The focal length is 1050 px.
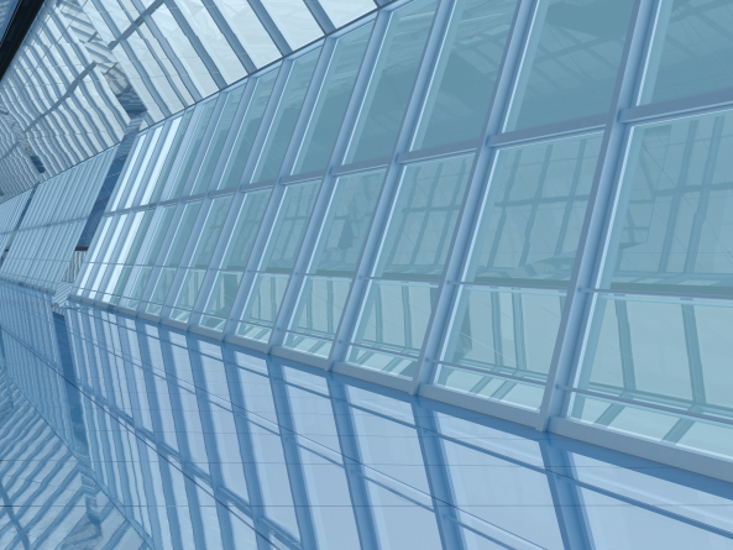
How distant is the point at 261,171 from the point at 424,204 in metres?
5.59

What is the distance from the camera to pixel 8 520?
4049mm

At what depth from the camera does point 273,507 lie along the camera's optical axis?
4.66 m

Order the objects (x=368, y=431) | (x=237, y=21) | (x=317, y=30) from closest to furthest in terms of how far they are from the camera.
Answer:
(x=368, y=431) → (x=237, y=21) → (x=317, y=30)

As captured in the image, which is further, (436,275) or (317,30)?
(436,275)

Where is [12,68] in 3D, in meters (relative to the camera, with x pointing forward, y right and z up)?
(15.06, -5.21, 2.90)

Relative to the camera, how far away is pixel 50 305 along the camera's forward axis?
22.9 meters

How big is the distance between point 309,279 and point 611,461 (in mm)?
24853

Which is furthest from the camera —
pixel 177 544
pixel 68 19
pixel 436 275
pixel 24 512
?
pixel 436 275

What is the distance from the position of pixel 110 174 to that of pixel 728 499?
2027cm

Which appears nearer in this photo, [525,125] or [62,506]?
[62,506]

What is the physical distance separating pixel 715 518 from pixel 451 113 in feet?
108

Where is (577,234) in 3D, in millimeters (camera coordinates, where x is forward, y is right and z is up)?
(41221, 7887, 1625)

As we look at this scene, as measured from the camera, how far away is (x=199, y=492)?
4829 mm

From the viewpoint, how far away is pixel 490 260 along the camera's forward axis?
1478 inches

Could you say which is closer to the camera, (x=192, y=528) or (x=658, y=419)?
(x=192, y=528)

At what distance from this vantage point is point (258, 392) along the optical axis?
8.95 metres

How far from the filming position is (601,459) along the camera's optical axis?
6760mm

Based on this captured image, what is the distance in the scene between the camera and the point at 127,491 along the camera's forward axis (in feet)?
15.5

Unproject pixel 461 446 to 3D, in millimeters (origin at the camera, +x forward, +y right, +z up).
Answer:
(6808, 545, -943)

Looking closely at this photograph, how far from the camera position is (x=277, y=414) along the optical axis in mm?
7632

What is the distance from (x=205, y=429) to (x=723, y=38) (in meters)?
45.7

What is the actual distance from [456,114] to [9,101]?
21.3 m
